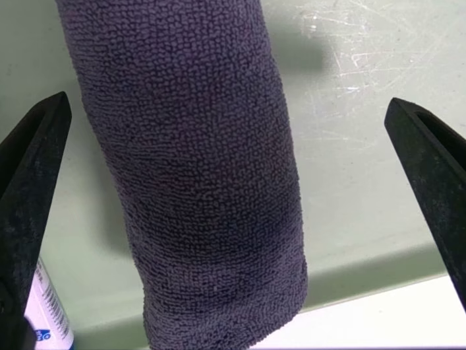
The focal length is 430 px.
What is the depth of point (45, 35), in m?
0.131
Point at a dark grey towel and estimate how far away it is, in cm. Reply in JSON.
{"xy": [158, 1], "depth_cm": 8.9}
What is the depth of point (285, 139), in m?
0.112
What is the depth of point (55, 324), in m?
0.165
